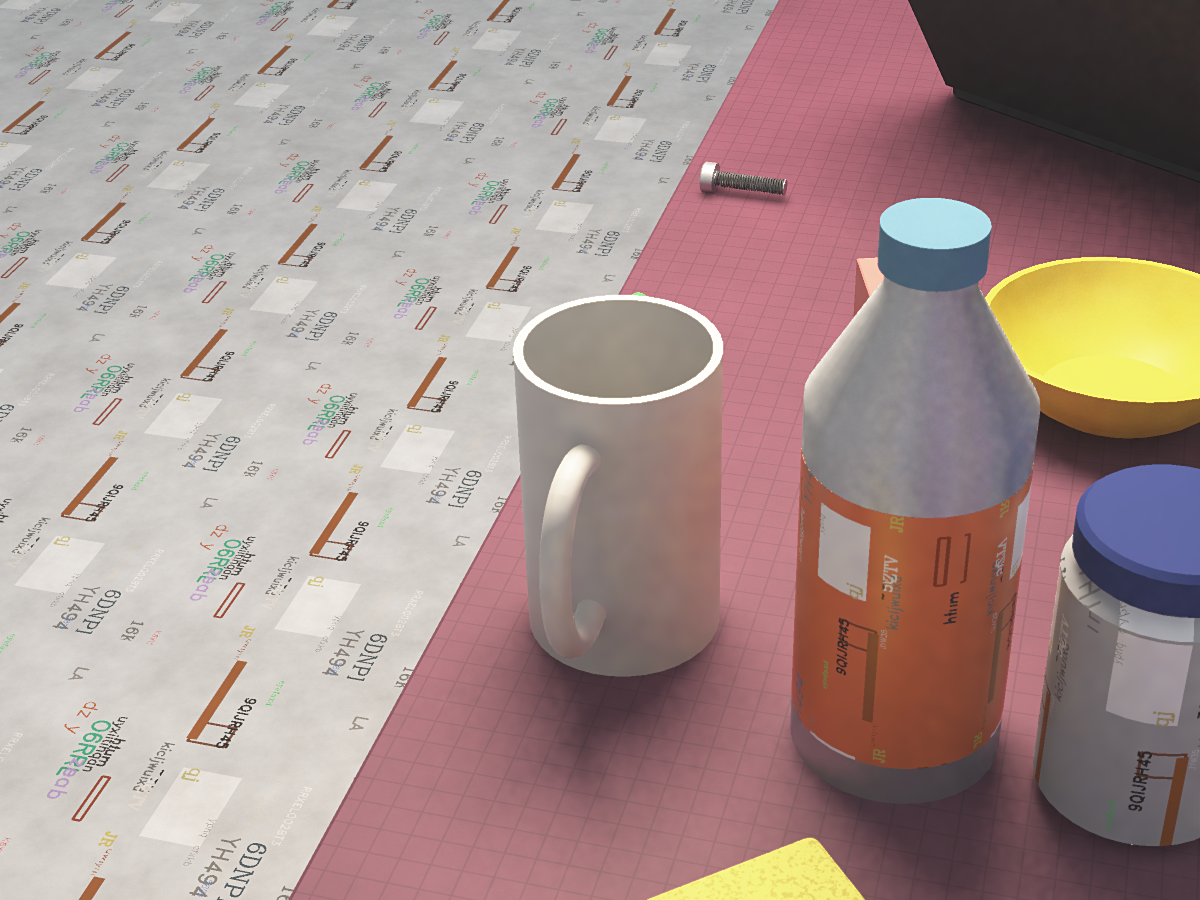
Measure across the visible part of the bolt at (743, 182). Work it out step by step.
Actual size ≈ 4.3 cm
Edge pixels: (700, 176), (786, 188)
Size in pixels = √((786 - 700)² + (188 - 176)²) = 87 px
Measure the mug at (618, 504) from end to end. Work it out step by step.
Actual size ≈ 12.8 cm
Edge pixels: (618, 295), (618, 675)
Size in pixels = 675 - 295 = 380 px
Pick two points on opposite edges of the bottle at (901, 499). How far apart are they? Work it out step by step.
Actual size ≈ 6.6 cm
Edge pixels: (799, 495), (1028, 506)
Size in pixels = √((1028 - 799)² + (506 - 495)²) = 229 px
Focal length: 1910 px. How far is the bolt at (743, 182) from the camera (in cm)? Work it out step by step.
Depth = focal length · actual size / size in pixels = 1910 · 4.3 / 87 = 94.4 cm
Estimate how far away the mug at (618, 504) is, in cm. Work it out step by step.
Depth = focal length · actual size / size in pixels = 1910 · 12.8 / 380 = 64.3 cm
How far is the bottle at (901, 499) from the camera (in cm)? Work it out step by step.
Depth = focal length · actual size / size in pixels = 1910 · 6.6 / 229 = 55.0 cm
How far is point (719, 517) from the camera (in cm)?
64.3
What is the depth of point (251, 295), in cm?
225.4
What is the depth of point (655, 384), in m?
0.656
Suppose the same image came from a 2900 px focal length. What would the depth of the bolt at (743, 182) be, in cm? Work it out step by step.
Depth = focal length · actual size / size in pixels = 2900 · 4.3 / 87 = 143.3 cm
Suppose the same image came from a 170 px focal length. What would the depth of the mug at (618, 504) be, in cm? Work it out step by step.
Depth = focal length · actual size / size in pixels = 170 · 12.8 / 380 = 5.7 cm
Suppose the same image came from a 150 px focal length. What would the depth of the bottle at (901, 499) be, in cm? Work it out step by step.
Depth = focal length · actual size / size in pixels = 150 · 6.6 / 229 = 4.3 cm
